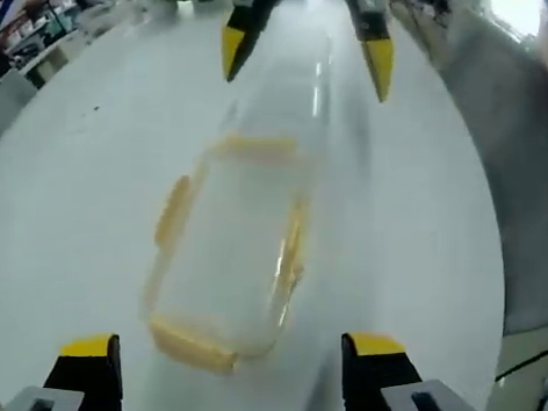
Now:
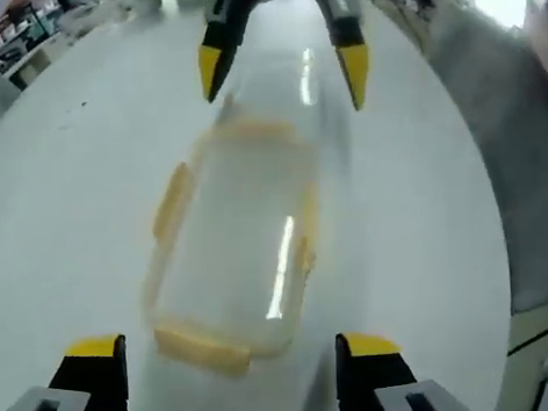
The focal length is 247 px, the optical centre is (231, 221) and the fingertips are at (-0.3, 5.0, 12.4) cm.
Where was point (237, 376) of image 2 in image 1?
[227, 376]
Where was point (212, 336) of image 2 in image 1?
[203, 338]
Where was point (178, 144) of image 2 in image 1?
[184, 154]
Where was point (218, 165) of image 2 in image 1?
[221, 177]
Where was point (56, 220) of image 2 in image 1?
[67, 220]
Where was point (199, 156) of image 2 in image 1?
[202, 168]
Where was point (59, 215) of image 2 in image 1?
[71, 215]
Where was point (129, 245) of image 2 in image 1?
[133, 250]
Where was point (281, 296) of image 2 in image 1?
[270, 303]
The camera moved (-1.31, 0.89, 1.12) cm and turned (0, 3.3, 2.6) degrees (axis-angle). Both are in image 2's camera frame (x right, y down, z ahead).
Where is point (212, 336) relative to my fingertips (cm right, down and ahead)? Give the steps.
Match in image 1: (203, 338)
Lens distortion: small
With the camera's turn undone = (203, 338) rotated by (0, -3.3, -2.6) degrees = (194, 340)
Disparity in x = 194 − 212 = -18 px
Pixels from centre = 194 − 231 = -37 px
Depth = (focal length × move right − pixels from centre × move ahead) ÷ disparity = (247 × (-1.31) − (-37) × 1.12) ÷ (-18) = (-323.57 − (-41.44)) ÷ (-18) = -282.13 ÷ (-18) = 15.7 cm
Right of the camera ≈ -1.3 cm
Down from the camera ≈ 7.9 cm
Offset = (right, down, depth) − fingertips = (-1.3, 7.9, 15.7) − (-0.3, 5.0, 12.4) = (-1.0, 2.9, 3.3) cm
Between the fingers? no
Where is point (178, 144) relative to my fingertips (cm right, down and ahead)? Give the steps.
Match in image 1: (184, 154)
Lens distortion: too large to triangulate
Estimated depth ≈ 23.4 cm
Right of the camera ≈ -5.3 cm
Down from the camera ≈ -7.7 cm
Offset = (right, down, depth) − fingertips = (-5.3, -7.7, 23.4) − (-0.3, 5.0, 12.4) = (-5.0, -12.7, 11.0) cm
Between the fingers? no
